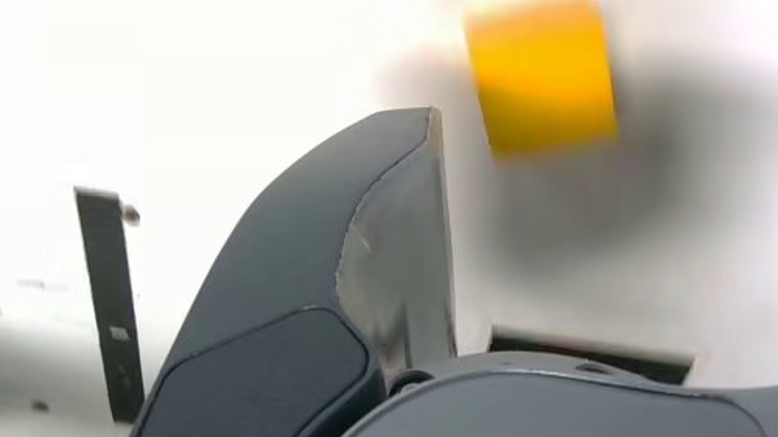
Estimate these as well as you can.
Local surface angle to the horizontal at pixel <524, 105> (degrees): 4
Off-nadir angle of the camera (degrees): 33
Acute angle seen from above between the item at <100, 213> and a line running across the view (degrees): 84
